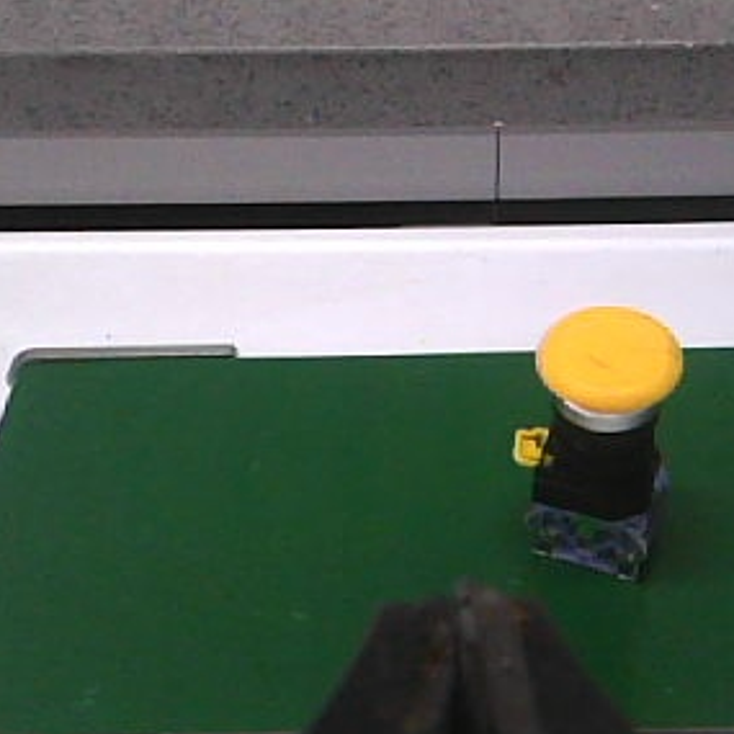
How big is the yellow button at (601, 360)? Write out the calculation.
True span: about 3.7 cm
Endpoints: (539, 360), (681, 360)
Span in pixels = 681 - 539 = 142 px
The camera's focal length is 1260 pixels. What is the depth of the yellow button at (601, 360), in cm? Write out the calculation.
Distance = focal length * true span / span in pixels = 1260 * 3.7 / 142 = 32.8 cm
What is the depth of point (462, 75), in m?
0.545
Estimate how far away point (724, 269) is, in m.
0.577
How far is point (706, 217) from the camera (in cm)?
61.8
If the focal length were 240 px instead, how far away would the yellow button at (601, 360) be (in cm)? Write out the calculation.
Distance = focal length * true span / span in pixels = 240 * 3.7 / 142 = 6.3 cm
